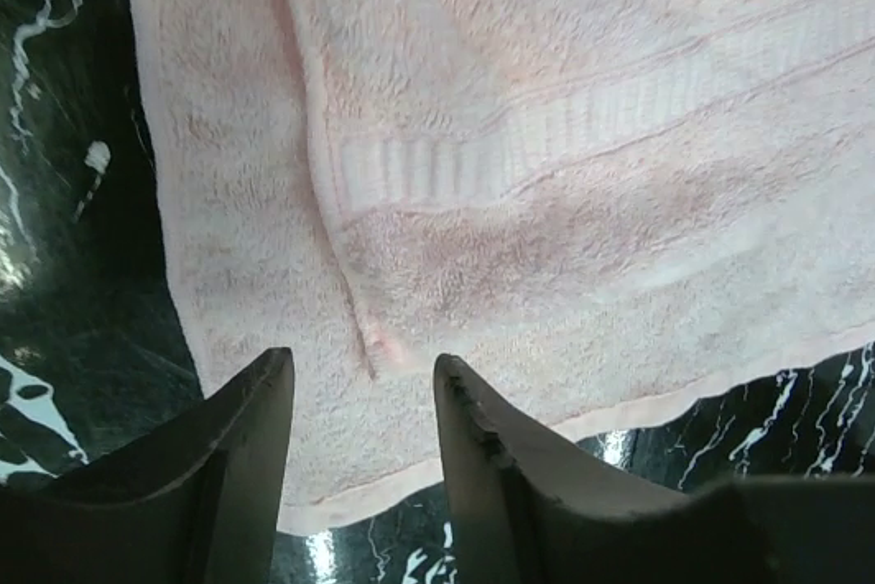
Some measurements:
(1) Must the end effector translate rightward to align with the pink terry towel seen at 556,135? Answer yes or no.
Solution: Yes.
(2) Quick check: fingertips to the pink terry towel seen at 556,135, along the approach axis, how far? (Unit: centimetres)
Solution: 6.9
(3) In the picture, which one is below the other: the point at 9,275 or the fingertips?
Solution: The fingertips.
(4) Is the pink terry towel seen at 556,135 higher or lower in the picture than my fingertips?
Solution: Higher.
